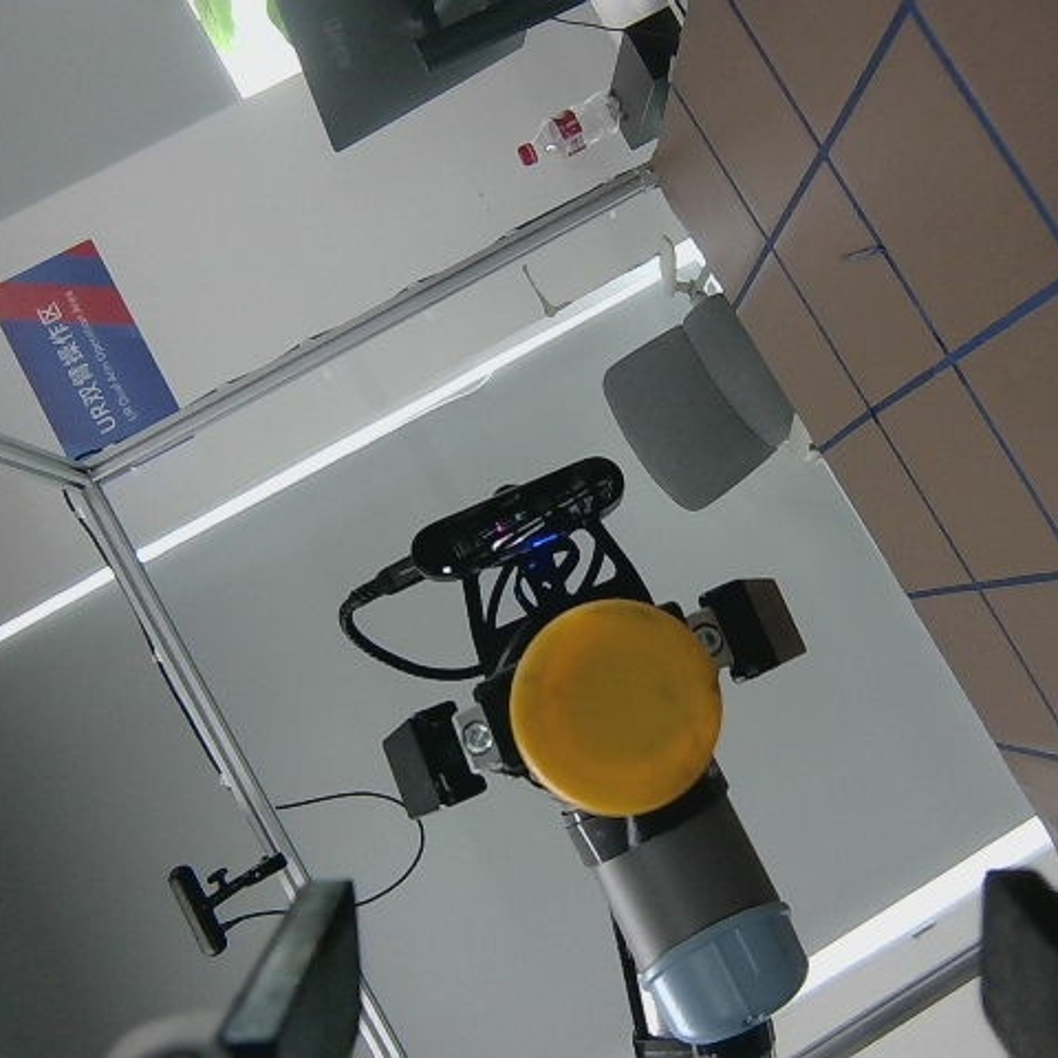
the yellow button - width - 3.9cm
